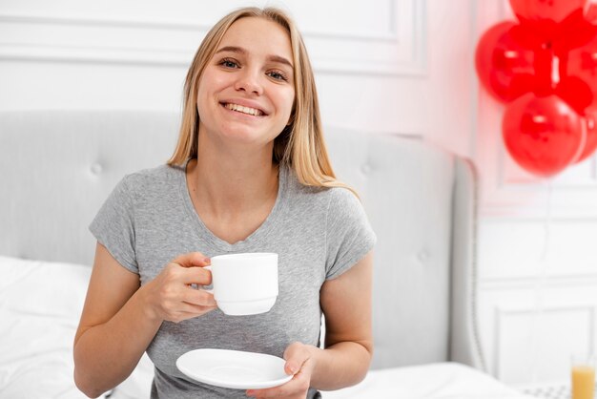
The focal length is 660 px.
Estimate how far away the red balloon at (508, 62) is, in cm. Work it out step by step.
Edges: (504, 20), (504, 102)
Physical size ≈ 24.1 cm
Size in the image = 102 - 20 = 82 px
Depth = focal length · physical size / size in the image = 660 · 24.1 / 82 = 194.0 cm
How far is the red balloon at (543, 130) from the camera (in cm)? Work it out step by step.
Edges: (501, 132), (586, 132)
Physical size ≈ 23.5 cm
Size in the image = 586 - 501 = 85 px
Depth = focal length · physical size / size in the image = 660 · 23.5 / 85 = 182.5 cm
